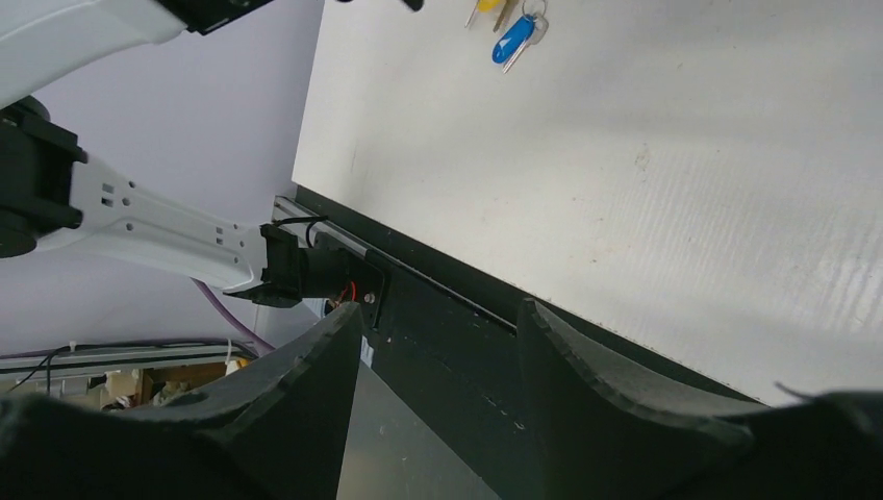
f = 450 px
Q1. What's the distance from the claw tips to the blue key? Tell me briefly.
A1. I estimate 12.2 in.

